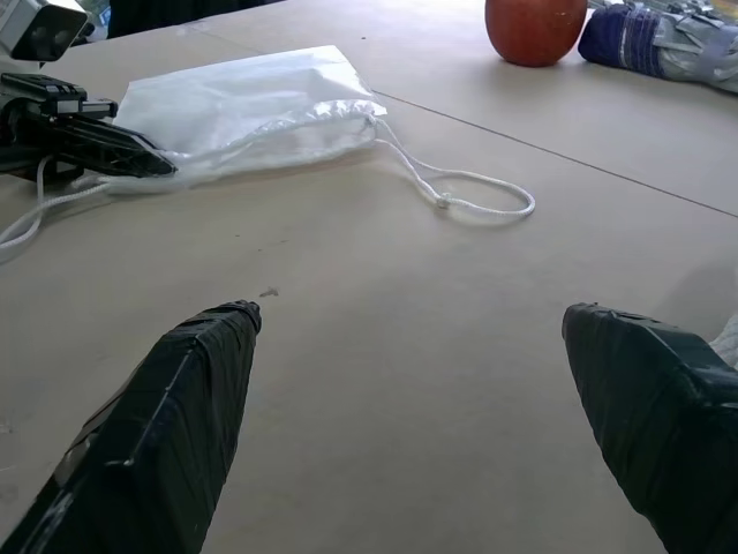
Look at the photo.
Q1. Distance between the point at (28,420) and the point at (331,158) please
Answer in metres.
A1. 0.211 m.

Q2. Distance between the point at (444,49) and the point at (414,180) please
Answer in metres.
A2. 0.270 m.

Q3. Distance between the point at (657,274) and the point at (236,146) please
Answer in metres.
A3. 0.245 m.

